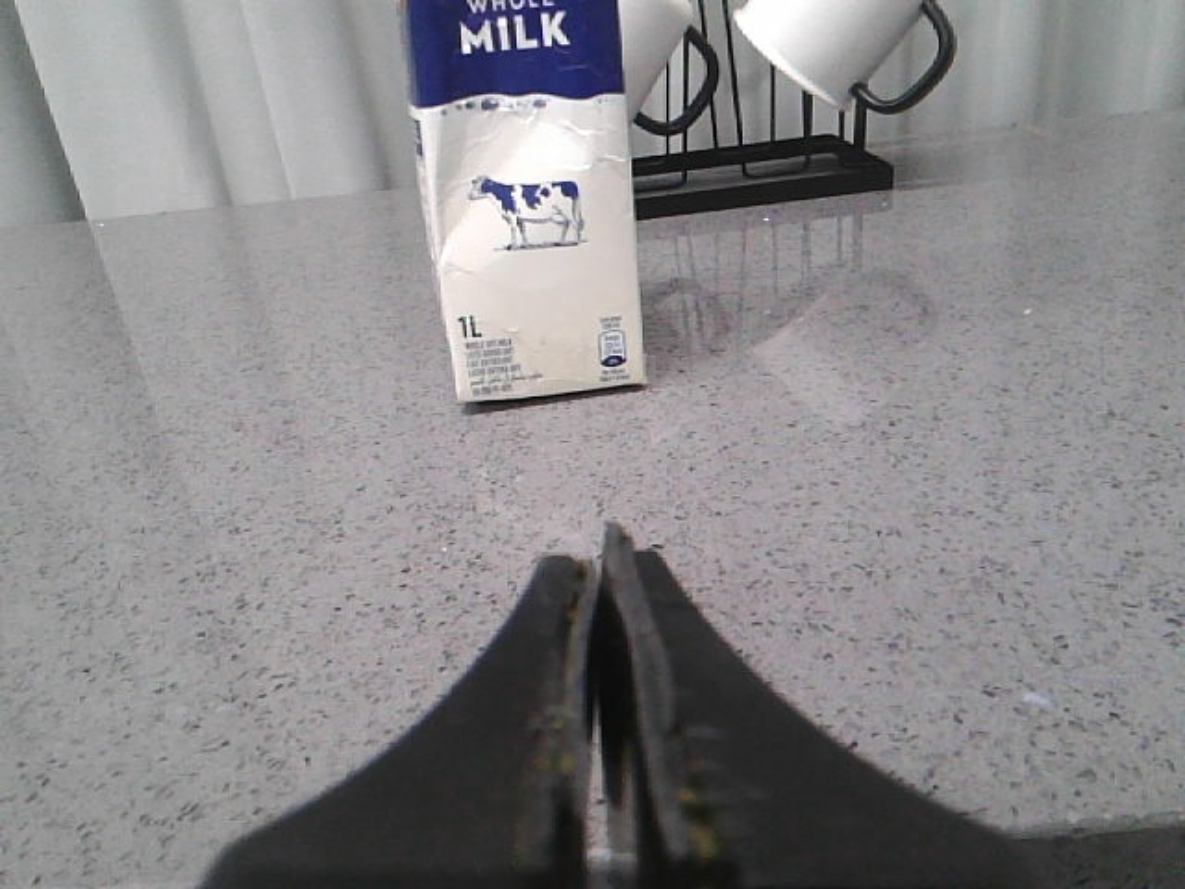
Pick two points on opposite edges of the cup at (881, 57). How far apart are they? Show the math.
Physical size: about 10.5 cm
Edges: (765, 57), (952, 57)
Size in pixels = 952 - 765 = 187 px
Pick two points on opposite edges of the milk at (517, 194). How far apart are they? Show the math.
Physical size: about 7.3 cm
Edges: (422, 202), (631, 185)
Size in pixels = sqrt((631 - 422)^2 + (202 - 185)^2) = 210 px
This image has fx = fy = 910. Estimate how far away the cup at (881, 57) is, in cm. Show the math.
Distance from the camera = focal length * physical size / size in pixels = 910 * 10.5 / 187 = 51.1 cm
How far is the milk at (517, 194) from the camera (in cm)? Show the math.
Distance from the camera = focal length * physical size / size in pixels = 910 * 7.3 / 210 = 31.6 cm
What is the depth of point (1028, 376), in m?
0.334
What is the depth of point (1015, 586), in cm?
23.1
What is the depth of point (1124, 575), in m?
0.230
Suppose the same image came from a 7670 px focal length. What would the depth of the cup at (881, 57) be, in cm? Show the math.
Distance from the camera = focal length * physical size / size in pixels = 7670 * 10.5 / 187 = 430.7 cm
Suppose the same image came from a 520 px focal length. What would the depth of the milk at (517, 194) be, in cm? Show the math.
Distance from the camera = focal length * physical size / size in pixels = 520 * 7.3 / 210 = 18.1 cm
